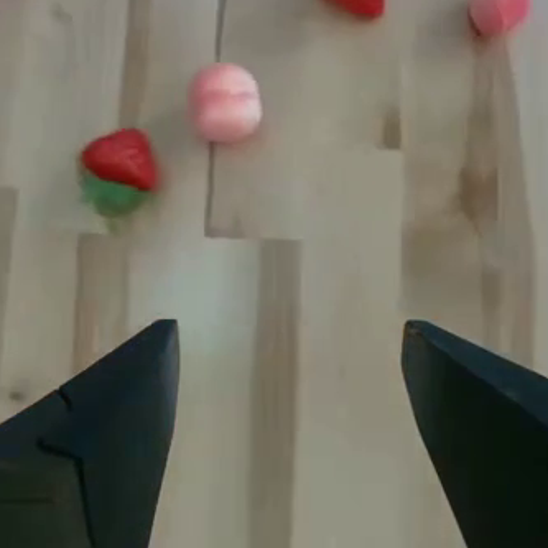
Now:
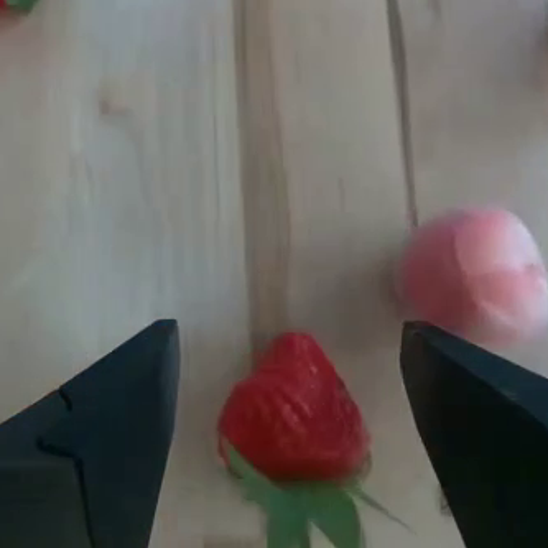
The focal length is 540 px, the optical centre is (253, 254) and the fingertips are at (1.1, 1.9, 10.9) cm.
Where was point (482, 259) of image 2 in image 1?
[213, 85]
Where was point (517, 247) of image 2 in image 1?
[238, 83]
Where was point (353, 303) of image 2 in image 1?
[172, 124]
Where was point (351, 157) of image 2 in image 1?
[185, 47]
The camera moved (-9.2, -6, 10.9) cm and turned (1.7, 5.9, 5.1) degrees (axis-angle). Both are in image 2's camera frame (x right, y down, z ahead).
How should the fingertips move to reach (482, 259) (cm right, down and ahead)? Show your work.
Match in image 1: (213, 85)
Lens distortion: small
Without the rotation = (213, 85) rotated by (-1.7, -5.9, -5.1) degrees = (143, 107)
Disparity in x = 143 - 482 = -339 px
Pixels from centre = 143 - 253 = -110 px
Depth = (focal length · move right - pixels from centre · move ahead) / disparity = (540 · (-9.2) - (-110) · 10.9) / (-339) = (-4968 - (-1199)) / (-339) = -3769 / (-339) = 11.1 cm
Right of the camera = (x - centre x) · depth / focal length = (482 - 253) · 11.1 / 540 = 4.7 cm
Down from the camera = (y - centre y) · depth / focal length = (259 - 254) · 11.1 / 540 = 0.1 cm
Offset = (right, down, depth) - fingertips = (4.7, 0.1, 11.1) - (1.1, 1.9, 10.9) = (3.6, -1.8, 0.2) cm
Between the fingers? maybe
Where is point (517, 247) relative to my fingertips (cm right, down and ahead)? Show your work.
Match in image 1: (238, 83)
Lens distortion: small
Without the rotation = (238, 83) rotated by (-1.7, -5.9, -5.1) degrees = (168, 103)
Disparity in x = 168 - 517 = -349 px
Pixels from centre = 168 - 253 = -85 px
Depth = (focal length · move right - pixels from centre · move ahead) / disparity = (540 · (-9.2) - (-85) · 10.9) / (-349) = (-4968 - (-926.5)) / (-349) = -4041.5 / (-349) = 11.6 cm
Right of the camera = (x - centre x) · depth / focal length = (517 - 253) · 11.6 / 540 = 5.7 cm
Down from the camera = (y - centre y) · depth / focal length = (247 - 254) · 11.6 / 540 = -0.2 cm
Offset = (right, down, depth) - fingertips = (5.7, -0.2, 11.6) - (1.1, 1.9, 10.9) = (4.6, -2.1, 0.7) cm
Between the fingers? maybe
